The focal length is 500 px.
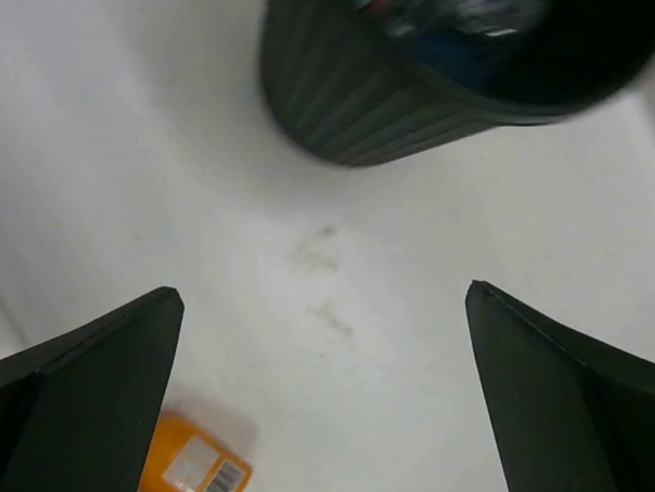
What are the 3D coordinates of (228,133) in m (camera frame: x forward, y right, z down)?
(0.481, -0.095, -0.109)

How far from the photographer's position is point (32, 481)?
8.1 centimetres

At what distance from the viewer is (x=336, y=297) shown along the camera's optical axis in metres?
0.500

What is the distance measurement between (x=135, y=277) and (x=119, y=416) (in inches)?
14.08

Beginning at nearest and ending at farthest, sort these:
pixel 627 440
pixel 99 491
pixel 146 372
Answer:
pixel 627 440 → pixel 99 491 → pixel 146 372

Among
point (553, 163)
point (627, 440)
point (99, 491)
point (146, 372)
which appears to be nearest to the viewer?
point (627, 440)

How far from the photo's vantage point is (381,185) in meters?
0.525

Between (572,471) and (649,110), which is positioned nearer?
(572,471)

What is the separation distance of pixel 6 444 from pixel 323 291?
0.424m

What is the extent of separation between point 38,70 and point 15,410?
1.481 ft

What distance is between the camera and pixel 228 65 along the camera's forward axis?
1.596ft

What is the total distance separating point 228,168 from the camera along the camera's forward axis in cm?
47.8

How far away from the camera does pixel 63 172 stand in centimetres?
43.6

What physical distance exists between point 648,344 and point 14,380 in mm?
710

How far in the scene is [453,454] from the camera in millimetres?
523

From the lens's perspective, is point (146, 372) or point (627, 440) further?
point (146, 372)

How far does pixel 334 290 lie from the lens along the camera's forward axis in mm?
500

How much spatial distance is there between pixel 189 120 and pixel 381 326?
0.276 meters

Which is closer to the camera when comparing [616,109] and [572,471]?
[572,471]

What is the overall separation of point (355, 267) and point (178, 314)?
1.196ft

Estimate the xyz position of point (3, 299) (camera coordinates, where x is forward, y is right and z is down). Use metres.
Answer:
(0.415, -0.266, 0.044)

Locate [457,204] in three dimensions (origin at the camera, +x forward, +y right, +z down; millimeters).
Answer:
(551, 144, -46)

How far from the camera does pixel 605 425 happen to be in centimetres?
7.2
